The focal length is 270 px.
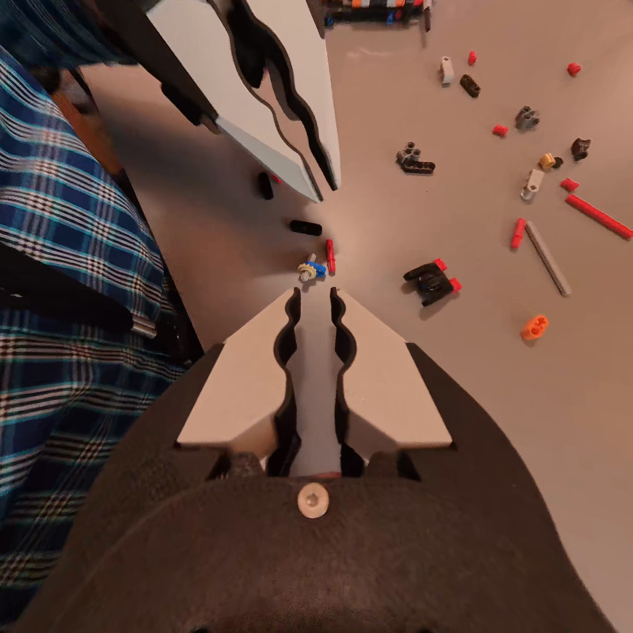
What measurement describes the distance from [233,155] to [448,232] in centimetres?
17.9

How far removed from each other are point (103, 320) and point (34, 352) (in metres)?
0.028

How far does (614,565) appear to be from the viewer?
13.2 centimetres

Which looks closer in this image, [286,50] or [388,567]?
[388,567]

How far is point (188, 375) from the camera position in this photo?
0.265 ft

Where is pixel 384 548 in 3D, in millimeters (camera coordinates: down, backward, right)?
(38, -44, 11)

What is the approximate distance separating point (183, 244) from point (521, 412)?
0.800ft

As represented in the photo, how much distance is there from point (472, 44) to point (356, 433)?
35.7cm

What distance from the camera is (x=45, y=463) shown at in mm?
102

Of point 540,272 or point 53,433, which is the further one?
point 540,272

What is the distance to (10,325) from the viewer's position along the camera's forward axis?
0.298 ft

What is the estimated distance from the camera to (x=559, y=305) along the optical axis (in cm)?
17.1

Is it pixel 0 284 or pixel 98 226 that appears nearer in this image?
pixel 0 284

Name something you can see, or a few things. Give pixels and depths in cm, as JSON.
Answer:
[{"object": "black-and-red subassembly", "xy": [432, 280], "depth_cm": 16.6}, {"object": "partly built model", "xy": [376, 10], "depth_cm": 25.2}, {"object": "plaid-clothed person", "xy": [67, 239], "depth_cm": 12.0}, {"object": "grey axle", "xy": [547, 259], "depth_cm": 17.6}, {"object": "short red pin", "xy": [329, 256], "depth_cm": 18.1}, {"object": "small blue-and-yellow axle assembly", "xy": [311, 269], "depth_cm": 17.5}]

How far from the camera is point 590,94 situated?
22.2cm

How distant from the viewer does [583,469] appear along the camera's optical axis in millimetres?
144

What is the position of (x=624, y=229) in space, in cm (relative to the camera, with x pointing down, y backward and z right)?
(-5.9, -18.0, 20.8)

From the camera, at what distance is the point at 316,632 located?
0.036 m
